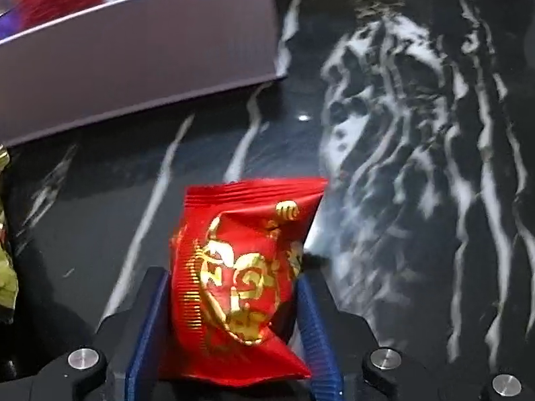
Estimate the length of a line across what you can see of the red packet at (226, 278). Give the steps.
True size ≈ 3.5 cm
Edge pixels: (170, 274), (295, 284)
Size in pixels = √((295 − 170)² + (284 − 274)²) = 125 px
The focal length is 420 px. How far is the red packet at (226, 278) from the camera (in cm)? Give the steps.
Depth = focal length × true size / size in pixels = 420 × 3.5 / 125 = 11.8 cm
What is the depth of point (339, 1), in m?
0.23
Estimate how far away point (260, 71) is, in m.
0.19
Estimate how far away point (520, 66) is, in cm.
17.9
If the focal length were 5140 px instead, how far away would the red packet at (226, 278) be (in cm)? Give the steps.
Depth = focal length × true size / size in pixels = 5140 × 3.5 / 125 = 143.9 cm
